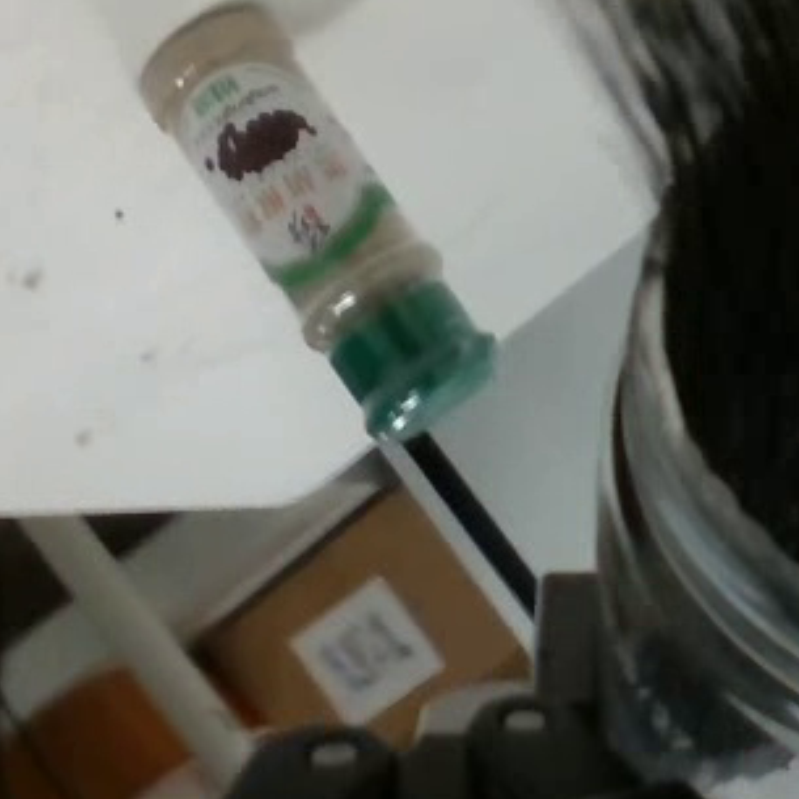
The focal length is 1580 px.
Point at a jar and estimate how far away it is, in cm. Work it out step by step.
Pixel: (223, 85)
Edges: (184, 27), (449, 408)
Apparent size = √((449 - 184)² + (408 - 27)²) = 464 px
Real size ≈ 10.7 cm
Distance = focal length × real size / apparent size = 1580 × 10.7 / 464 = 36.4 cm
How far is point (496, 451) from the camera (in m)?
0.96
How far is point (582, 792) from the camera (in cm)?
13.0
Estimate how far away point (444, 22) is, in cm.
45.4
